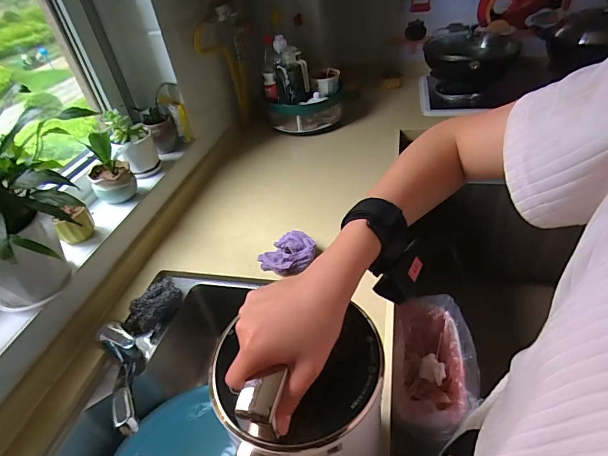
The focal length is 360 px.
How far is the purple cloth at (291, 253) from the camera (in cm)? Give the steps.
Opposite edges: (265, 271), (308, 235)
Real span ≈ 12.6 cm
Apparent span = sqrt((308 - 265)^2 + (271 - 235)^2) = 56 px
Depth = focal length * real span / apparent span = 360 * 12.6 / 56 = 81.0 cm
